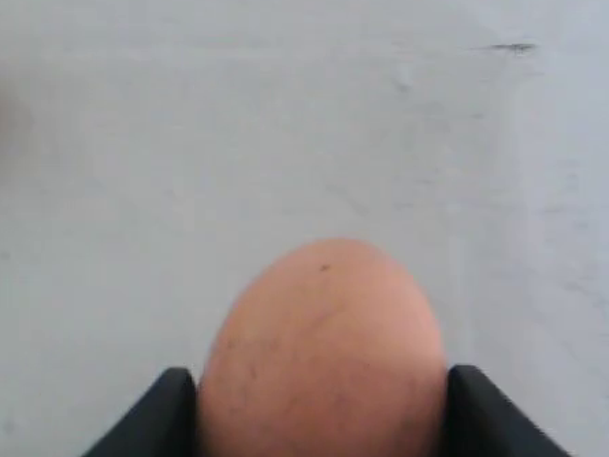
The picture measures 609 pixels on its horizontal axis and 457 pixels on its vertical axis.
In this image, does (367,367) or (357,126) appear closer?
(367,367)

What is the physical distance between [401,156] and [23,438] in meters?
0.130

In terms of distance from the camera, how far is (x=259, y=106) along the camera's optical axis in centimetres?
21.4

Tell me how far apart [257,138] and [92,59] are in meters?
0.062

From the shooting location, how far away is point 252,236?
0.194m

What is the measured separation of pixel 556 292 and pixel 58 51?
17.3cm

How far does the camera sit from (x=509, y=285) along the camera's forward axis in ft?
0.620

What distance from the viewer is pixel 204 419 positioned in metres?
0.102

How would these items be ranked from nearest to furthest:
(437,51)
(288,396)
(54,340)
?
(288,396), (54,340), (437,51)

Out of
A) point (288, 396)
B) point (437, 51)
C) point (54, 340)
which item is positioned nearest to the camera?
point (288, 396)

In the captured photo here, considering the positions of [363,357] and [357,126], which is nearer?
[363,357]

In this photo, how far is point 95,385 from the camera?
17.4cm

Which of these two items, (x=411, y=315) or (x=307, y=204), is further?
(x=307, y=204)

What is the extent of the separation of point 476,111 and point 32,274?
142mm

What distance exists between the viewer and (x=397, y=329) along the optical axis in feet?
0.334

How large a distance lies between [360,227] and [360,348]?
0.328 feet

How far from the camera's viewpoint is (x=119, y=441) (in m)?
0.089

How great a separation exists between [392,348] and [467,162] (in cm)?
12.0

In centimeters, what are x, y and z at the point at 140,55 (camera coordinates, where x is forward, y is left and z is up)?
(22.3, 5.4, 5.6)

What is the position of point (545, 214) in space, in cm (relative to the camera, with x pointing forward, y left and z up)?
(19.9, -7.2, 0.4)

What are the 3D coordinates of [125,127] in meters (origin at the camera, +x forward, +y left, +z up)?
(0.210, 0.055, 0.031)

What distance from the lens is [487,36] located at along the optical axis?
0.228 m

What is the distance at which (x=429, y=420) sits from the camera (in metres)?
0.101
